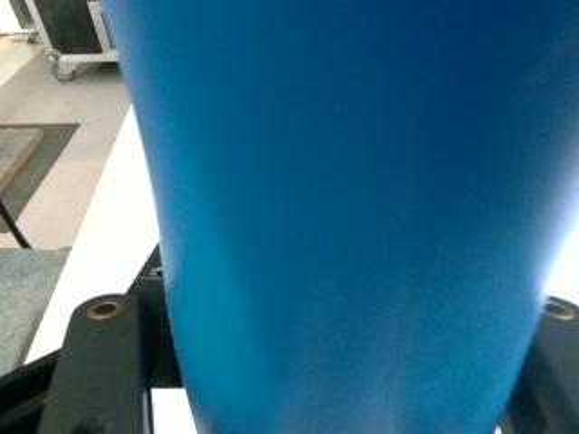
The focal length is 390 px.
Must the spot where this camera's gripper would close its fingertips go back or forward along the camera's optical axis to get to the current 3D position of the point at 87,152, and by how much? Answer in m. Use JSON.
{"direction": "forward", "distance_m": 1.244}

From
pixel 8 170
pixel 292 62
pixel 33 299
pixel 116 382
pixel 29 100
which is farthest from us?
pixel 29 100

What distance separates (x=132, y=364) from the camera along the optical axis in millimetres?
61

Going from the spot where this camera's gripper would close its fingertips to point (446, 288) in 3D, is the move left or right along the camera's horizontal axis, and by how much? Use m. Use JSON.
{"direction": "right", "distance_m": 0.017}

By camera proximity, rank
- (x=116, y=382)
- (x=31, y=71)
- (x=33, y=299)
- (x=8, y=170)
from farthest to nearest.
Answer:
1. (x=31, y=71)
2. (x=8, y=170)
3. (x=33, y=299)
4. (x=116, y=382)

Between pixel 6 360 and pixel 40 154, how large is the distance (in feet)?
4.372

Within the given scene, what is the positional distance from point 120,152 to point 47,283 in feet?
0.382

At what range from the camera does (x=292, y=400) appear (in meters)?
0.062

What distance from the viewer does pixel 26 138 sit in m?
1.385

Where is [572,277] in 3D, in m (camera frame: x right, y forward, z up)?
(0.145, 0.209, -0.031)

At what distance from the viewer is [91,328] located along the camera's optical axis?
6.8 centimetres

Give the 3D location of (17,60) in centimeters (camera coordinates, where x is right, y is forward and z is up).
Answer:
(-140.5, 193.6, 80.9)

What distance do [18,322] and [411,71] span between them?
32.3 cm

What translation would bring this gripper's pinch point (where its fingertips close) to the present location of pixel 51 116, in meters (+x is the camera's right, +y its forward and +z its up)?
(-0.965, 1.416, 0.413)

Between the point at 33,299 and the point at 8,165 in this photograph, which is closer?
the point at 33,299

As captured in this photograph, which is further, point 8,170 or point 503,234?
point 8,170

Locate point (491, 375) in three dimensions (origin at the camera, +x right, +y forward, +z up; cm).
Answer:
(3.1, 6.3, -2.5)

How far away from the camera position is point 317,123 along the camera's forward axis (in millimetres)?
38

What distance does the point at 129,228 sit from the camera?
230mm

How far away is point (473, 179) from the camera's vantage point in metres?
0.041

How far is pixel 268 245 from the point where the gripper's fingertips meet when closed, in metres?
0.067

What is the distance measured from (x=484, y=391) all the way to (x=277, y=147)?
54 mm

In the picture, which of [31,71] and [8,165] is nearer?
[8,165]

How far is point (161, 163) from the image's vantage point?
4.7 cm

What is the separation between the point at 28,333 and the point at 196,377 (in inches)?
10.46

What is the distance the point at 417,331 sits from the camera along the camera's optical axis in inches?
2.10
